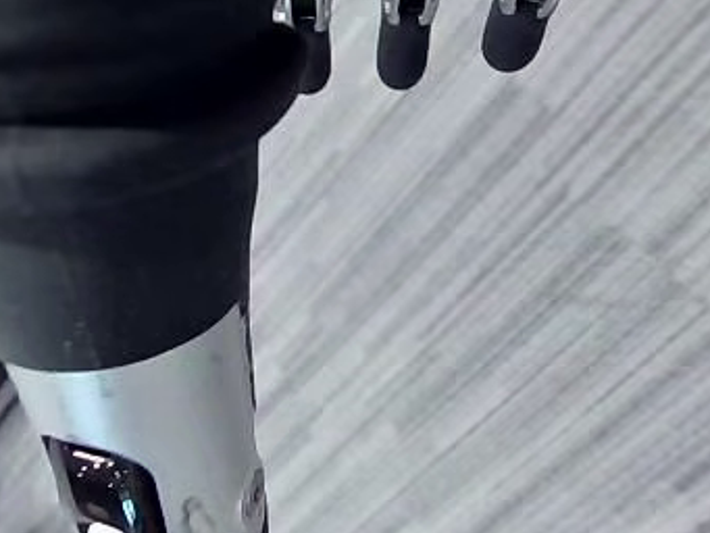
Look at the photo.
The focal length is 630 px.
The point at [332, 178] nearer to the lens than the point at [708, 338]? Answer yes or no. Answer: No
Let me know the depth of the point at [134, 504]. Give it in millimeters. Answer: Maybe 86 mm.
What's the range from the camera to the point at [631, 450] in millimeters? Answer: Roughly 644 mm.
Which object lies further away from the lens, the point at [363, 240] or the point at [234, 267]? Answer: I think the point at [363, 240].
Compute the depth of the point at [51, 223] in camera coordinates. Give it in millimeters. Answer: Roughly 60 mm.
